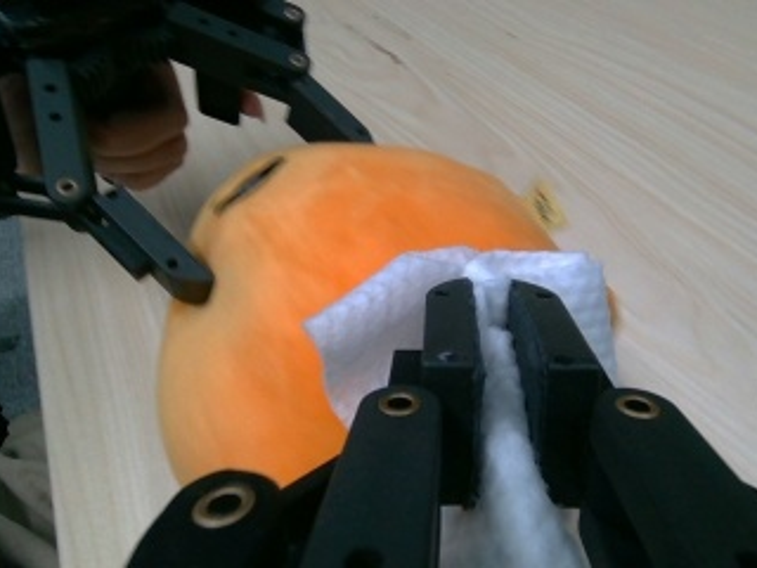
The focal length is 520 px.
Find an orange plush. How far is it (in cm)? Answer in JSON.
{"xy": [327, 207], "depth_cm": 14.4}
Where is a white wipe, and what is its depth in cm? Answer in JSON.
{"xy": [516, 531], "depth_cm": 7.4}
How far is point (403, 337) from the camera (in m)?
0.110
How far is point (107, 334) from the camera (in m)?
0.239
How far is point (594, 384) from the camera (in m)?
0.074
